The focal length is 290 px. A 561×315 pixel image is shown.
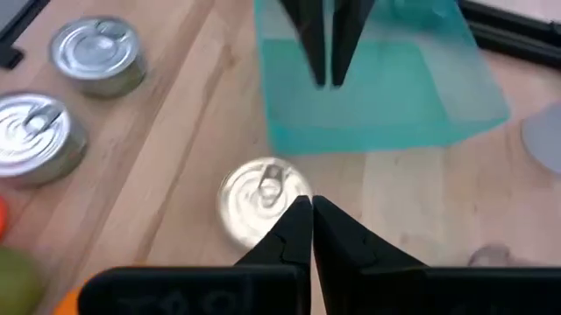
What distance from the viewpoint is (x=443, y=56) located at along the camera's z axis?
38.1 centimetres

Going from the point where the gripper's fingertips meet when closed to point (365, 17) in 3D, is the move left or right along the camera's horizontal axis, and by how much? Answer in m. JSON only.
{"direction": "right", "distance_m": 0.039}

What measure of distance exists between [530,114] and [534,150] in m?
0.06

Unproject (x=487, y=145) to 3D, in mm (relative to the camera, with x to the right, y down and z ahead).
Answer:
(253, -17, 346)

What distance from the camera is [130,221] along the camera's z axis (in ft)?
0.84

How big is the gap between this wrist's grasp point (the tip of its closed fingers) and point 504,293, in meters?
0.08

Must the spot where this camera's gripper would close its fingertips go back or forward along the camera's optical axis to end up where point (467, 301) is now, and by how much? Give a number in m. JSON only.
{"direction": "back", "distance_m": 0.074}

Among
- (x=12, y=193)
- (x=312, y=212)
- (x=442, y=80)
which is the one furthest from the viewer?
(x=442, y=80)

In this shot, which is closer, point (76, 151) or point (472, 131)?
point (76, 151)

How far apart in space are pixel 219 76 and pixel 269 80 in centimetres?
5.9

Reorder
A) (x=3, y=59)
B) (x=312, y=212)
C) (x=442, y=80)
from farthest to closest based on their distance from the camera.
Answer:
1. (x=442, y=80)
2. (x=3, y=59)
3. (x=312, y=212)

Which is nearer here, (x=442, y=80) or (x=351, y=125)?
(x=351, y=125)

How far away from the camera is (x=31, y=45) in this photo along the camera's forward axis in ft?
1.03

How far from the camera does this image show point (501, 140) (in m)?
0.35

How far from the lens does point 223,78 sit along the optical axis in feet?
1.09

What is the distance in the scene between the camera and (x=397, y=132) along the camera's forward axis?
0.28 m

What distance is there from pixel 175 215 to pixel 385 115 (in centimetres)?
25.8

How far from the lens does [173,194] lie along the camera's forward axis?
0.27 metres

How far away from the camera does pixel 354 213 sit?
0.29 metres

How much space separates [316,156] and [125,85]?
216mm

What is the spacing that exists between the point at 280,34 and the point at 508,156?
1.057 ft

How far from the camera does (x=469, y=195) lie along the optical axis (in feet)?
1.04

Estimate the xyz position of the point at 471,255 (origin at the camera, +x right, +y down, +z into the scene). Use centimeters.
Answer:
(19.4, 9.8, 28.9)

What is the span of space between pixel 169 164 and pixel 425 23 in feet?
1.22

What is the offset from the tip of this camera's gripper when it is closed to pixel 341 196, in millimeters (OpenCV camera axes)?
(51, 20, 185)

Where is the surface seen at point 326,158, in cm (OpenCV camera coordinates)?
(4.8, -0.1, 30.9)

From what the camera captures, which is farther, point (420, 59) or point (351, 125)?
point (420, 59)
